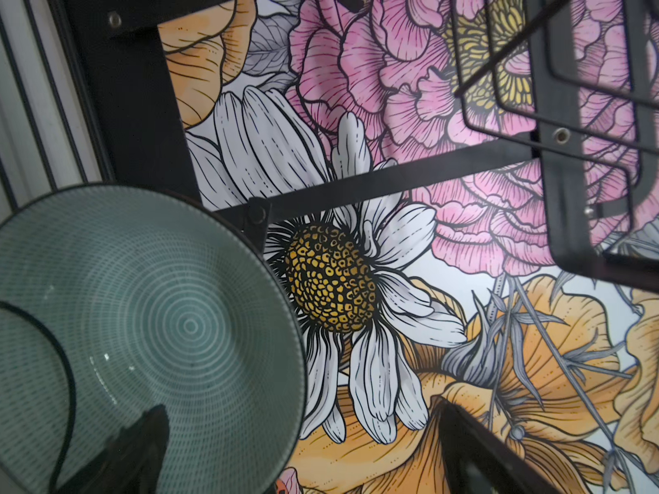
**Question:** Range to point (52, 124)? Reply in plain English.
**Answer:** Along the camera's viewing axis, point (52, 124) is 116 millimeters out.

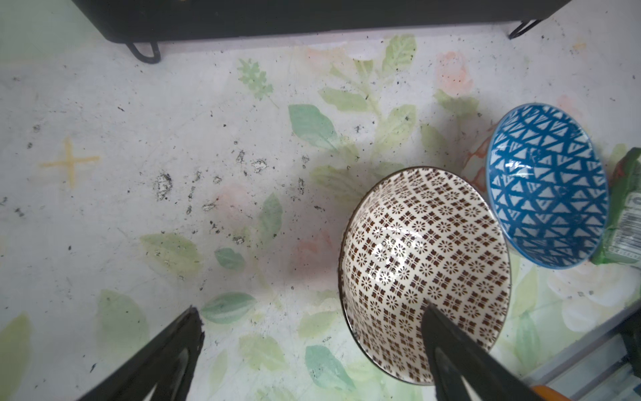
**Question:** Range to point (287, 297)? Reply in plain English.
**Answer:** Along the camera's viewing axis, point (287, 297) is 173 millimeters out.

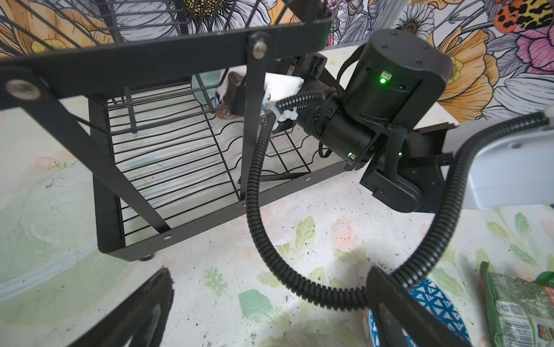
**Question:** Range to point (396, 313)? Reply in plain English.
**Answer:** Along the camera's viewing axis, point (396, 313) is 79 millimeters out.

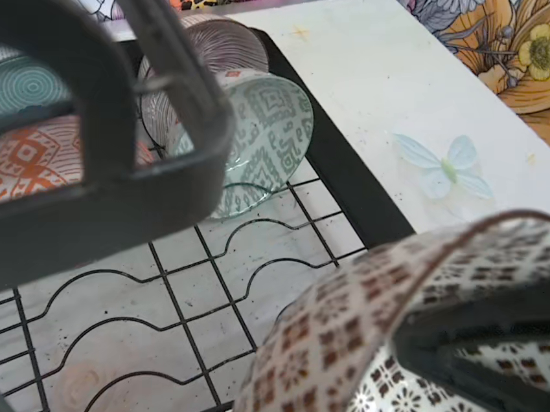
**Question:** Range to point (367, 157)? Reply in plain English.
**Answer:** Along the camera's viewing axis, point (367, 157) is 458 millimeters out.

